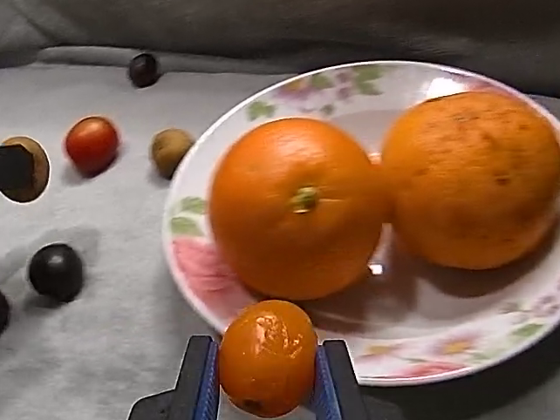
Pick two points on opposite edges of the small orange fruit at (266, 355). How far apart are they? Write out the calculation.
True size ≈ 2.8 cm
Endpoints: (263, 416), (270, 301)
Apparent size = √((270 - 263)² + (416 - 301)²) = 115 px
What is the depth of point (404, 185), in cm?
18.4
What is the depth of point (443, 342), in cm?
16.7
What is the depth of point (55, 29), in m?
0.41
